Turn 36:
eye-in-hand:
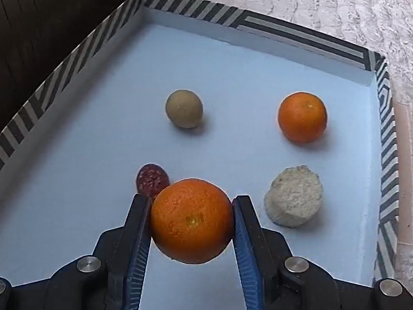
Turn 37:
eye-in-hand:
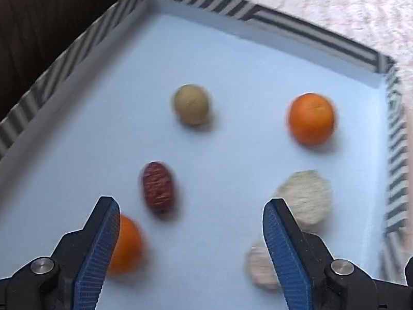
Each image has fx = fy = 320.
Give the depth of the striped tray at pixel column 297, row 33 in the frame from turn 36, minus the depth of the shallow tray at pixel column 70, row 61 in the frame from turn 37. 0.048 meters.
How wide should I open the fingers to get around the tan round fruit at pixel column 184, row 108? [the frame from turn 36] 0.024 meters.
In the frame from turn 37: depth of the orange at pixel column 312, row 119 0.187 meters.
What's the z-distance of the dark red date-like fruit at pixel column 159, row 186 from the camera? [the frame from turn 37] 0.165 meters.
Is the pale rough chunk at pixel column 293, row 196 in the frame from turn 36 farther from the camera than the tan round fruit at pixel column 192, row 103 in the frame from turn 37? No.
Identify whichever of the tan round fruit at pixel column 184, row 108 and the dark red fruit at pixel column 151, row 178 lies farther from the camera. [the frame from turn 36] The tan round fruit.
